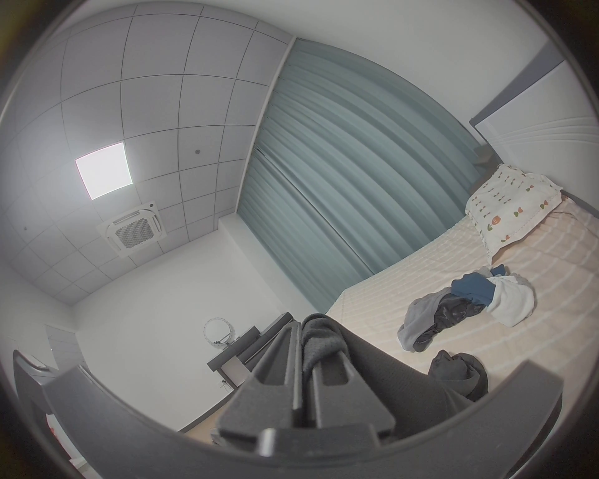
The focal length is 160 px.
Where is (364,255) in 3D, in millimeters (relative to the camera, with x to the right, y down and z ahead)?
(798, 186, 1890)

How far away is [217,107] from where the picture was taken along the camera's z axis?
1.438 m

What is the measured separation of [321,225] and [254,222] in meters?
1.639

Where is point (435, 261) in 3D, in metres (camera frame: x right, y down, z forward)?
(0.842, 0.132, 0.806)

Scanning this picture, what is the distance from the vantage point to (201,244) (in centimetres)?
321.6

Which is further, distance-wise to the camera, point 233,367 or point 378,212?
point 233,367

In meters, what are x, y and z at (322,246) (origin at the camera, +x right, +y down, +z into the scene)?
(0.338, 0.092, 2.286)

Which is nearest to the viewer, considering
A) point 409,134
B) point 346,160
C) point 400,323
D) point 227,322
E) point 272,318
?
point 400,323

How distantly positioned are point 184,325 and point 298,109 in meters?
3.798

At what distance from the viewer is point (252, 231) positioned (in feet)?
11.306

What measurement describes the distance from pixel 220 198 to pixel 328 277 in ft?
7.925

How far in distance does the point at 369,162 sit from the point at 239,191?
252.0 centimetres

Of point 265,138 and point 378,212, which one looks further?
point 265,138

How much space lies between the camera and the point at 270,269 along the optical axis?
3188 millimetres

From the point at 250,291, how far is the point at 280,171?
2357mm

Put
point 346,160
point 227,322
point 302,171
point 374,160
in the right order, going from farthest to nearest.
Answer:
point 227,322
point 302,171
point 346,160
point 374,160

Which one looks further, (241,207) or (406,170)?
(241,207)

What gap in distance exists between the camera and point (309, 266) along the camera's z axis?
2.673m

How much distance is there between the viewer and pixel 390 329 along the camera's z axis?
0.675m

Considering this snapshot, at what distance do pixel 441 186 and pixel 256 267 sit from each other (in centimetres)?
308.0

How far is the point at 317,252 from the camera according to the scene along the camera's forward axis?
2.401 metres

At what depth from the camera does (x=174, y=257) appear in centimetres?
282.9

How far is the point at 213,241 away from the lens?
3.361 m
